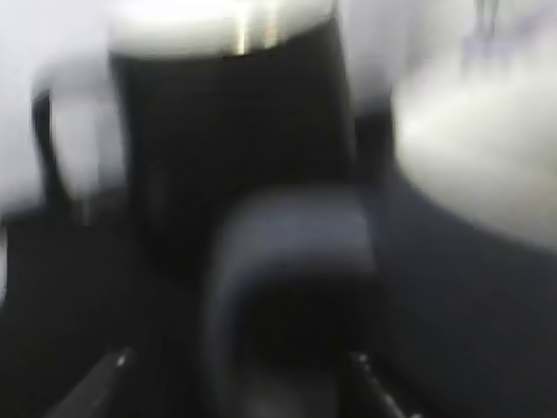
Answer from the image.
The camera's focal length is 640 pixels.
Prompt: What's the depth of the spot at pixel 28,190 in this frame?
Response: 29.5 centimeters

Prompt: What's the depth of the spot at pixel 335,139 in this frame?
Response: 22.4 centimeters

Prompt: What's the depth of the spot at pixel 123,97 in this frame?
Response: 21.1 centimeters

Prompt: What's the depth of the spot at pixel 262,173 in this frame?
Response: 20.7 centimeters

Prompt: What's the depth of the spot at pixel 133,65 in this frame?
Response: 20.1 centimeters

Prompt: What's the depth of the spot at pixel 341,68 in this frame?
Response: 22.5 centimeters

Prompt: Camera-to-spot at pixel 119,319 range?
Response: 20.3 centimeters

